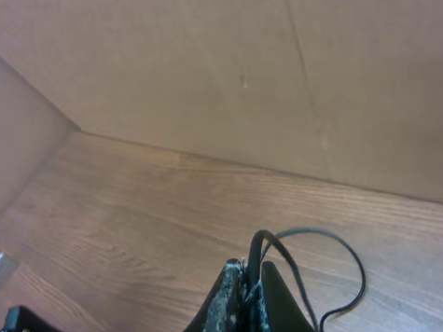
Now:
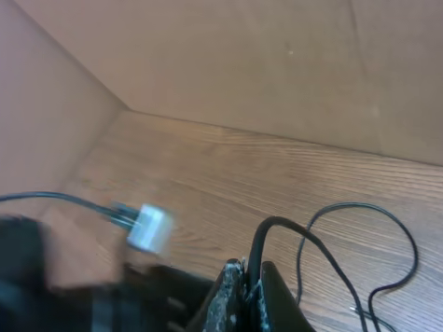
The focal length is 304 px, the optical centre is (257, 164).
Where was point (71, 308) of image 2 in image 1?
out of view
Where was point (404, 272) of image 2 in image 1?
[353, 296]
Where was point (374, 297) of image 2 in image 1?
[325, 320]
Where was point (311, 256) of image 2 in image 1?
hidden
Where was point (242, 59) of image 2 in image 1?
[198, 88]
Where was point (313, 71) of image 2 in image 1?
[266, 103]
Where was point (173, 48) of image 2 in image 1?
[129, 74]
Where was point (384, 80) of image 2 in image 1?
[331, 114]
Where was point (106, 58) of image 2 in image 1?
[58, 79]
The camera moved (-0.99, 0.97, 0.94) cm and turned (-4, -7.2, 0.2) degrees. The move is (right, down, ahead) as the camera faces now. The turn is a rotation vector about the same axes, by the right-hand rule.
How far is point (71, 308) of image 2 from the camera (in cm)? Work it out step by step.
In image 1: out of view, so can't triangulate
Depth ≈ 23.9 cm
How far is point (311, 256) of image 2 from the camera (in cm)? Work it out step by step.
In image 1: hidden, so can't triangulate
Depth ≈ 48.2 cm
